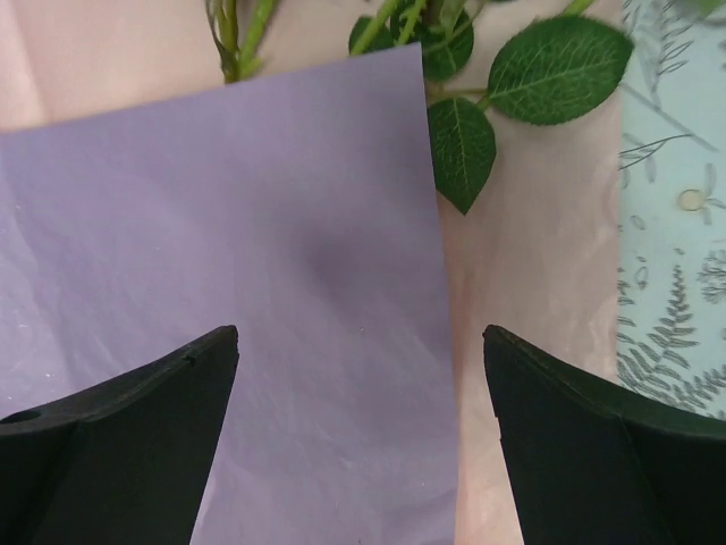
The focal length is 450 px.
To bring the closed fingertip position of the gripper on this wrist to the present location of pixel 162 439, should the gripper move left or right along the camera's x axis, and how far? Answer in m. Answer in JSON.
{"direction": "left", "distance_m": 0.042}

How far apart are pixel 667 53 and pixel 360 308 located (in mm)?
157

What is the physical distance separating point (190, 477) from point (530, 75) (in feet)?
0.548

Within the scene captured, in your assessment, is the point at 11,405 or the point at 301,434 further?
the point at 11,405

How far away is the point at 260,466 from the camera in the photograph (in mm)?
264

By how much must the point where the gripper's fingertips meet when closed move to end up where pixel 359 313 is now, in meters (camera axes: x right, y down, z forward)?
(-0.001, -0.001, 0.069)

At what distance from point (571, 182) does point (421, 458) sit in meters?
0.152

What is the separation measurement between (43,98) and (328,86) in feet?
0.530

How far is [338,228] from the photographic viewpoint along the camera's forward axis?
208 mm

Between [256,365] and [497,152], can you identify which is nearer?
[497,152]

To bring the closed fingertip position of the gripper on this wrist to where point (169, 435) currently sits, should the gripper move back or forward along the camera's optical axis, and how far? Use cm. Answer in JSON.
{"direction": "back", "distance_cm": 5.1}

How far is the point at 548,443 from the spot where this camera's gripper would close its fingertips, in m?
0.069

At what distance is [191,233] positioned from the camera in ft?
0.759

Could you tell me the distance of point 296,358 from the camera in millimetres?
235

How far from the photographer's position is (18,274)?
0.276 m

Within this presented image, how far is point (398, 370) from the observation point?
221 millimetres

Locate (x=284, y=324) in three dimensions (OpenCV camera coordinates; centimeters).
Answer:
(-4.1, 2.4, 23.1)

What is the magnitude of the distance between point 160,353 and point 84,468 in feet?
0.679

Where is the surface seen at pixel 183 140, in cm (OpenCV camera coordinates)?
(-8.9, -6.7, 21.8)

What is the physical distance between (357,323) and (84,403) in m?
0.146

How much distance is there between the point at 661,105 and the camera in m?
0.162

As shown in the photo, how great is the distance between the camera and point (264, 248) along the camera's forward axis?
22.2cm

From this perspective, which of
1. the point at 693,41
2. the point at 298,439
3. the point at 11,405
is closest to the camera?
the point at 693,41

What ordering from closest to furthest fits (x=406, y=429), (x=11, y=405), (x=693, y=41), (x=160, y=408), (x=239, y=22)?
(x=160, y=408), (x=693, y=41), (x=239, y=22), (x=406, y=429), (x=11, y=405)

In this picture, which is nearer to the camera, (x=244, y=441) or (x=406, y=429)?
(x=406, y=429)

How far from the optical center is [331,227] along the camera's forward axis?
20.9 centimetres

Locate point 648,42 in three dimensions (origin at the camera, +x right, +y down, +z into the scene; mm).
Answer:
(102, -84, 158)
